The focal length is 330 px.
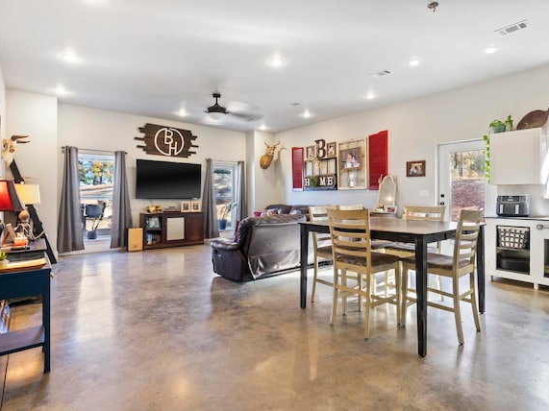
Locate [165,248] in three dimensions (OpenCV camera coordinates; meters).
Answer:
(-2.33, 0.92, 7.14)

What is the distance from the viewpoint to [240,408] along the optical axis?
1.73 metres

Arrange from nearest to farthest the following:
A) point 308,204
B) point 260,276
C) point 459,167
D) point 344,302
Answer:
point 344,302, point 260,276, point 459,167, point 308,204

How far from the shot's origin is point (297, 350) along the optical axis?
2374 millimetres

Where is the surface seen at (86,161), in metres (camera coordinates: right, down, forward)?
(-3.85, -0.90, 6.85)

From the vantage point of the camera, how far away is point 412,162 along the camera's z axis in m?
5.81

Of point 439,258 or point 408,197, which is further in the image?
point 408,197

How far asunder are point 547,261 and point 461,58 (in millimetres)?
2775

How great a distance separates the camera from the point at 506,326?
107 inches

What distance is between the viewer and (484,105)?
15.9 feet

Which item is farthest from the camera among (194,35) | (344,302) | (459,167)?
(459,167)

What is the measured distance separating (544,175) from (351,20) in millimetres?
3249

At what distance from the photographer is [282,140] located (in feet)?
28.7

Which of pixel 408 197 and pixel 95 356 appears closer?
pixel 95 356

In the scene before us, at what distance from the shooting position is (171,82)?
513cm

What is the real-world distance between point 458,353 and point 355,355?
72 centimetres

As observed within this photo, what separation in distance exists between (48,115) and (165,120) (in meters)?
2.31

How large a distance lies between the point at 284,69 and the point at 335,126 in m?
2.97

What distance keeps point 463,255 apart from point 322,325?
1.29 meters

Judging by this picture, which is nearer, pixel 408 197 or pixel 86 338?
pixel 86 338

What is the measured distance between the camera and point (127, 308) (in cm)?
332

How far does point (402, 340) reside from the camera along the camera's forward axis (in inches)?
98.6

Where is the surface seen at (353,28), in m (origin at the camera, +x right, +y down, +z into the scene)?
(0.84, -1.88, 3.45)
